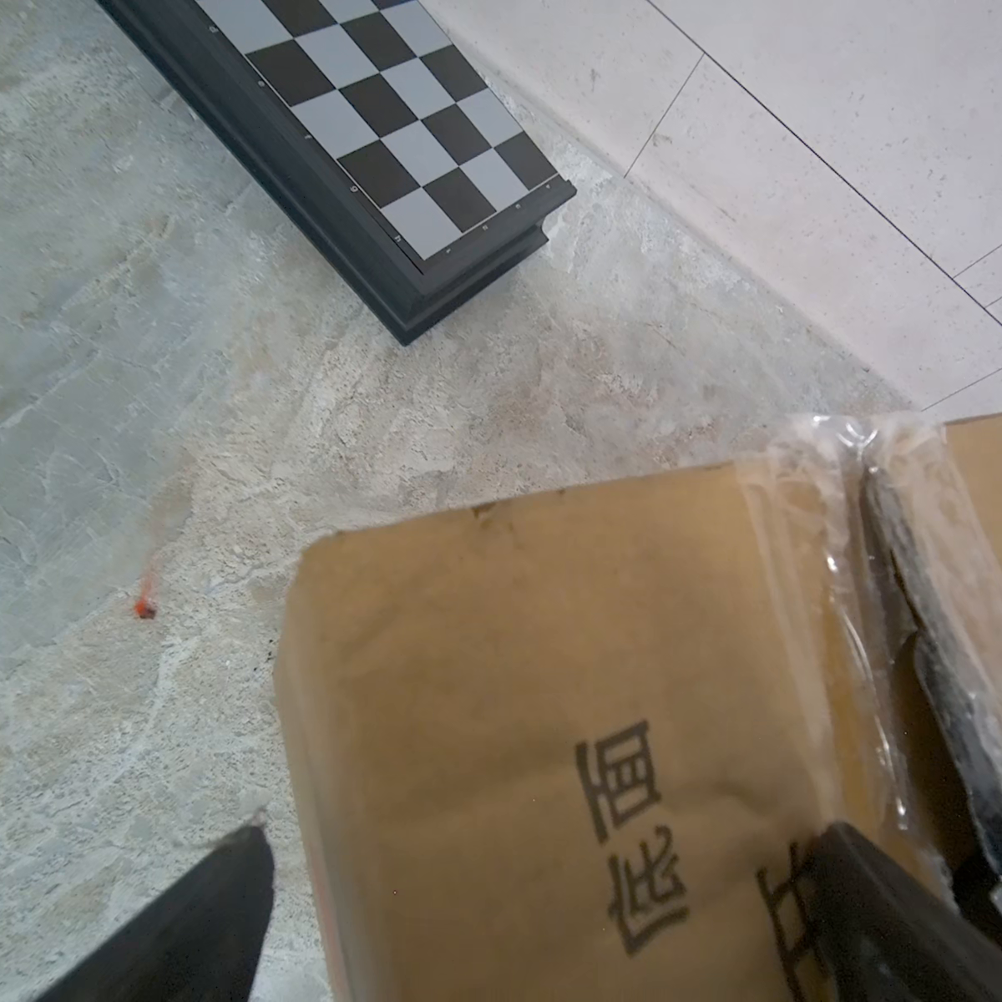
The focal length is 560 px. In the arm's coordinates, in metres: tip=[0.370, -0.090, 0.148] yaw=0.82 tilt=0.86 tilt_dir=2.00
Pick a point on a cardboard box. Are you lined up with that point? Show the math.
Cardboard box: at (585, 704)
Spot straight below the gripper: (535, 856)
Error right in the image ≈ -0.004 m
Error up in the image ≈ 0.022 m
Image right, in the arm's axes = (cos(yaw), sin(yaw)) = (cos(0.82), sin(0.82)) = (0.682, 0.731)
Image up, in the arm's axes = (-sin(yaw), cos(yaw)) = (-0.731, 0.682)
Move = error right · image right + error up · image up = -0.004 · (0.682, 0.731) + 0.022 · (-0.731, 0.682) = (-0.019, 0.012) m
Target = tip + move = (0.370, -0.090) + (-0.019, 0.012) = (0.351, -0.078) m
Distance to move = √((-0.019)² + 0.012²) = 0.022 m
Lined up (within 0.02 m)? 0.022 ≥ 0.02, so no
